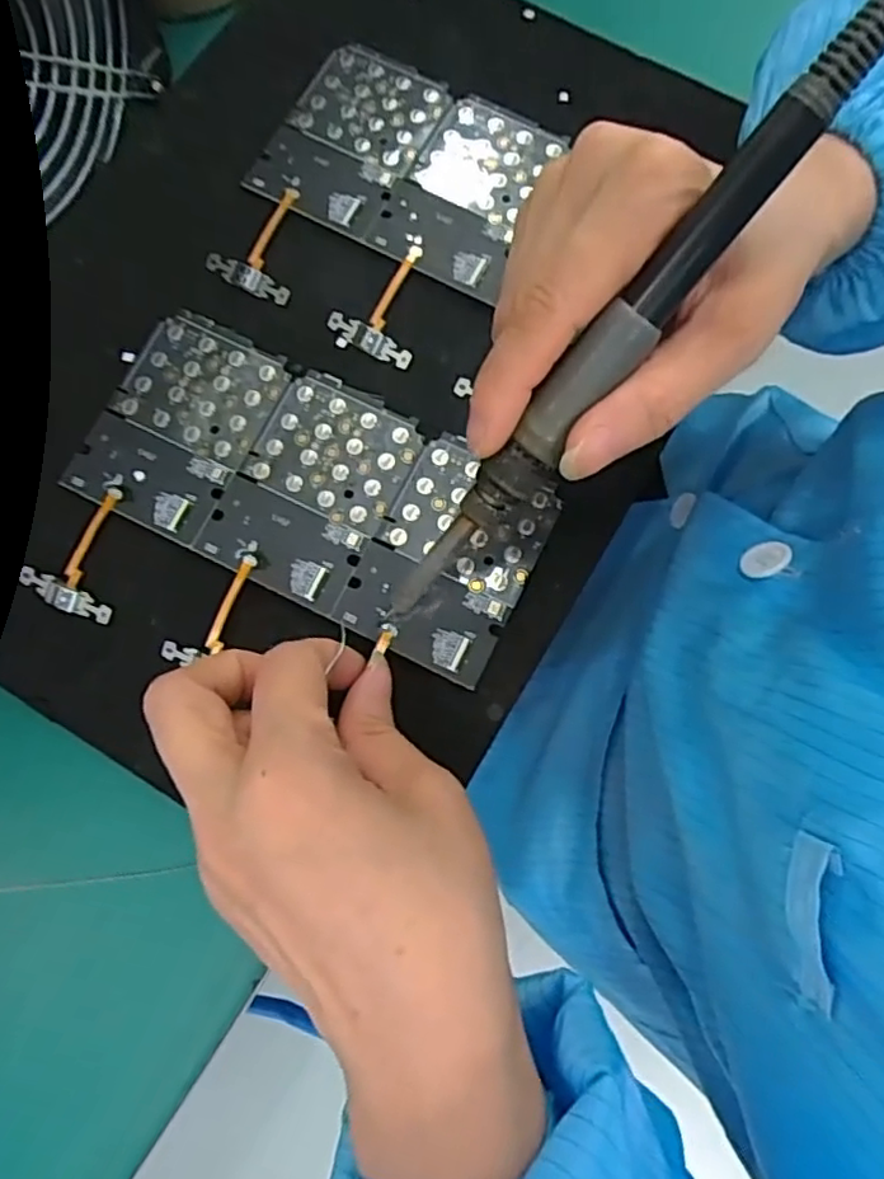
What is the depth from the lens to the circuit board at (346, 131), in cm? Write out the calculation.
Opposite edges: (401, 65), (300, 215)
Real span parallel to the image plane ≈ 7.2 cm
Span in pixels = √((401 − 300)² + (215 − 65)²) = 181 px
Focal length ≈ 740 px
Distance = focal length × real span ÷ span in pixels = 740 × 7.2 ÷ 181 = 29.4 cm
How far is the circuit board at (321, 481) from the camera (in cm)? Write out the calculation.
Opposite edges: (366, 396), (259, 584)
Real span parallel to the image plane ≈ 7.8 cm
Span in pixels = √((366 − 259)² + (584 − 396)²) = 216 px
Distance = focal length × real span ÷ span in pixels = 740 × 7.8 ÷ 216 = 26.7 cm
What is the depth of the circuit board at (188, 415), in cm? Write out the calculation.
Opposite edges: (236, 337), (122, 516)
Real span parallel to the image plane ≈ 7.7 cm
Span in pixels = √((236 − 122)² + (516 − 337)²) = 212 px
Distance = focal length × real span ÷ span in pixels = 740 × 7.7 ÷ 212 = 26.9 cm
